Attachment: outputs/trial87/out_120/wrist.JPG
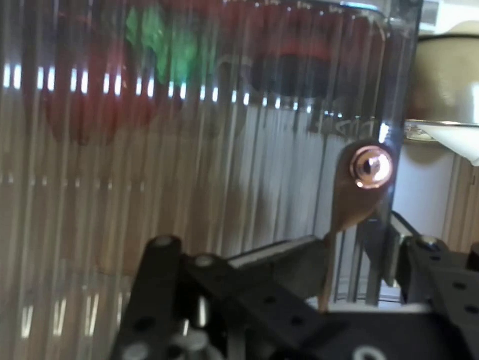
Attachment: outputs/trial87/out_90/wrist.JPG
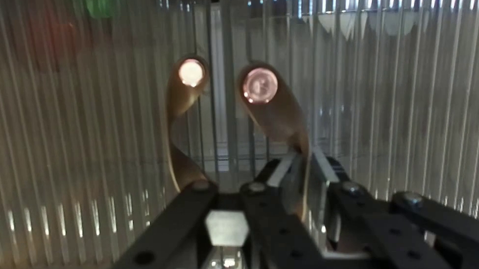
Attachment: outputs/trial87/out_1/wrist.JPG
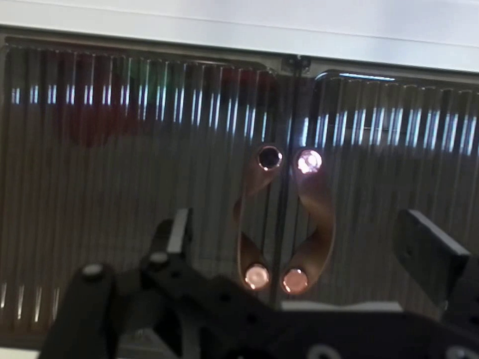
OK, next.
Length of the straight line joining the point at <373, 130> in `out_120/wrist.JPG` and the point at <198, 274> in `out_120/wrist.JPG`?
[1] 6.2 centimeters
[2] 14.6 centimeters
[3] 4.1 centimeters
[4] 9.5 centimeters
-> [4]
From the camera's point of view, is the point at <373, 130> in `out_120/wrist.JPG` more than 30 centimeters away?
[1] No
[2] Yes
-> [1]
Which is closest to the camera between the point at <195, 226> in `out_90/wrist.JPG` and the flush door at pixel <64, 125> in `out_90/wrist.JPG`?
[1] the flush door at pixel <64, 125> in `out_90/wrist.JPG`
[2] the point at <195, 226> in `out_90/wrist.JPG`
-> [2]
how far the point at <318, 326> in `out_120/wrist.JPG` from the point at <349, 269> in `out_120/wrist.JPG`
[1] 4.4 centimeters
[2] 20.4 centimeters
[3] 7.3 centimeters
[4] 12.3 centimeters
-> [3]
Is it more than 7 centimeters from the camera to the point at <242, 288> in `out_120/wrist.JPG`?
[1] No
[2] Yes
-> [2]
